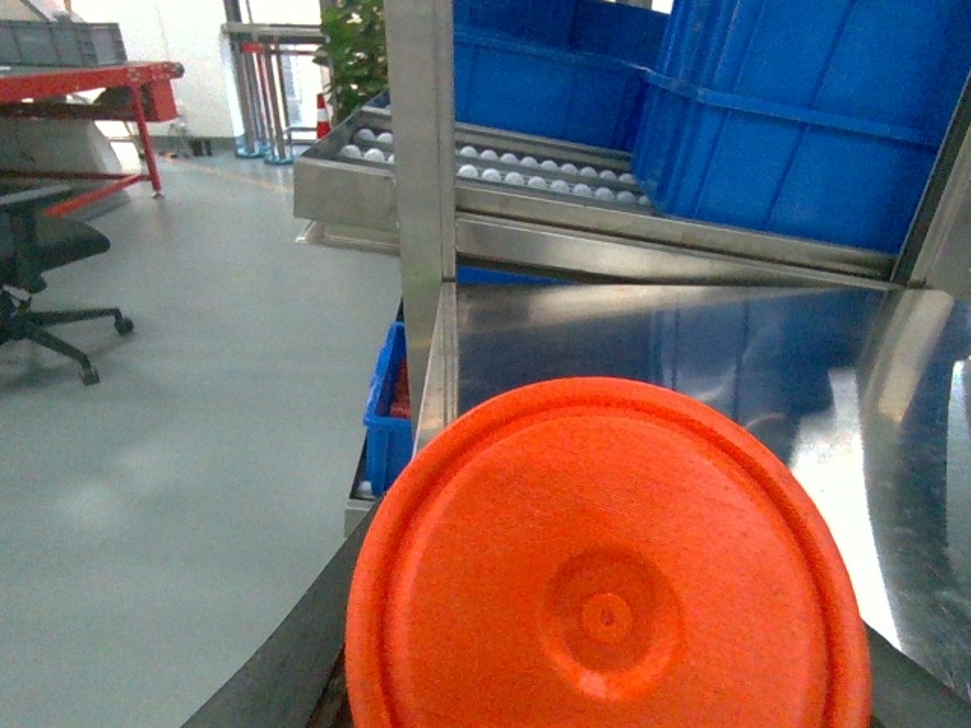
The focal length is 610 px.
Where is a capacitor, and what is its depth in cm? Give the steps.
Pixel: (609, 578)
Opposite edges: (361, 552), (838, 552)
Apparent size = 838 - 361 = 477 px
Physical size ≈ 5.0 cm
Distance from the camera = focal length × physical size / apparent size = 610 × 5.0 / 477 = 6.4 cm
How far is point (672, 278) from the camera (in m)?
0.76
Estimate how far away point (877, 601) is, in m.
0.34
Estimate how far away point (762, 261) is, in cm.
77.9
